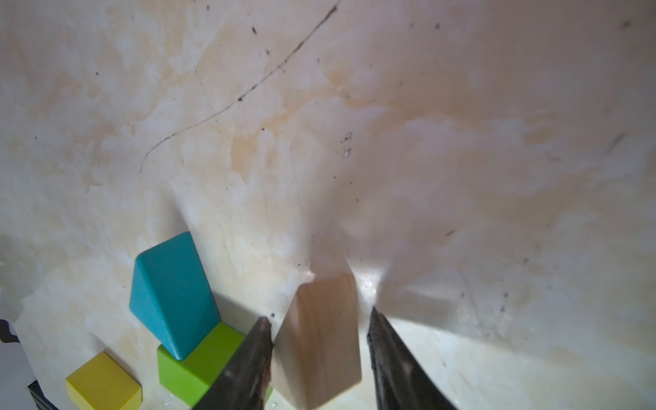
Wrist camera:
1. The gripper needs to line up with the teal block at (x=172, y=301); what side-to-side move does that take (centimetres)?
Something like 8.0 centimeters to the left.
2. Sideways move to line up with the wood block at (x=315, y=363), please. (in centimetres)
0.2 centimeters to the left, roughly.
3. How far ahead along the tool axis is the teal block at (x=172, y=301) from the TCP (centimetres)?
Looks like 2.4 centimeters.
